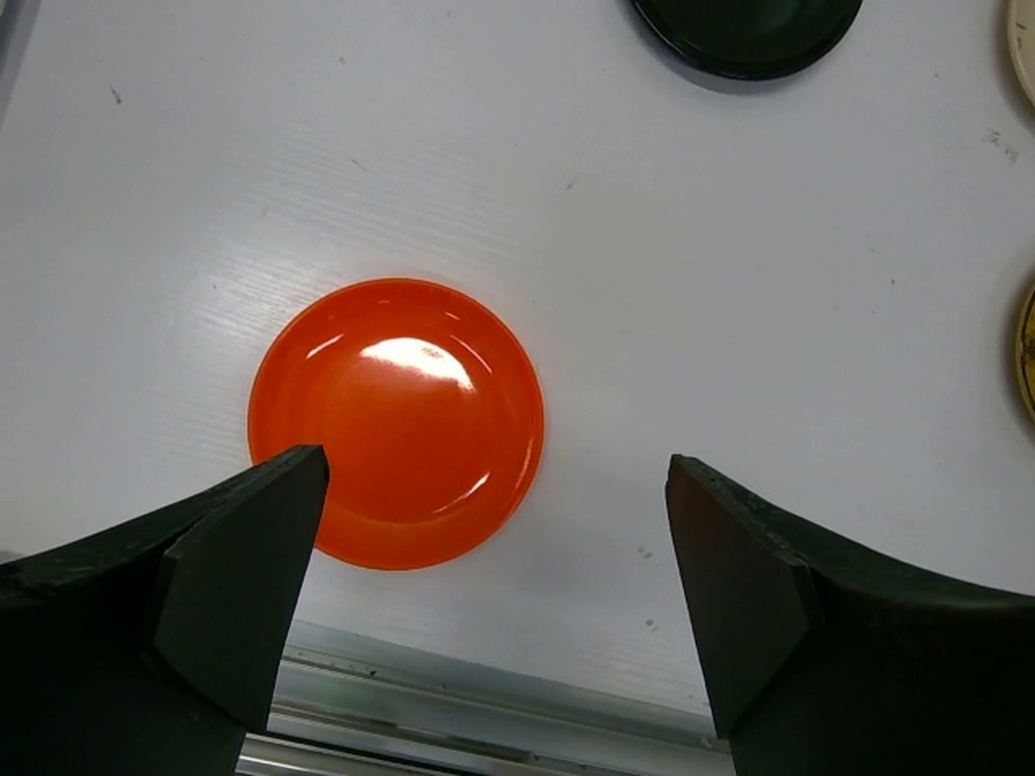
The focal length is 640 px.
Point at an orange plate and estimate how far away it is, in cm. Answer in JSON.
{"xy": [400, 375], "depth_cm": 33.8}
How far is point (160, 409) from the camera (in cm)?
32.6
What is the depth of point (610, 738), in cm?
35.9
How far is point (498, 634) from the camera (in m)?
0.349
